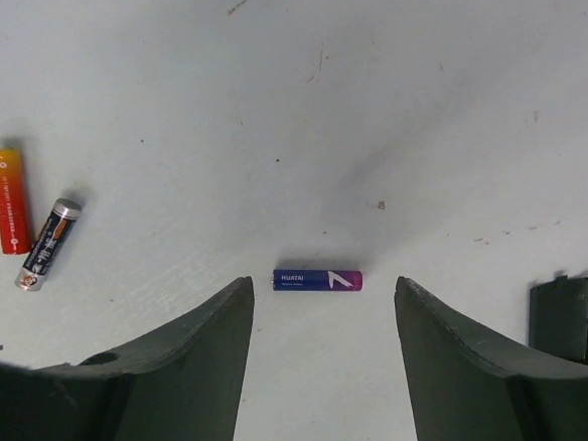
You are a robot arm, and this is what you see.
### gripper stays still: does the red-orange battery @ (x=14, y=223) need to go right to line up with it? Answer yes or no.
yes

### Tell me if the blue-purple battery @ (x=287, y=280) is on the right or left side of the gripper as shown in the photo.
left

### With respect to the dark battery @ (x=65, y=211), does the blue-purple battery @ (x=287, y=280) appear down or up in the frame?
down

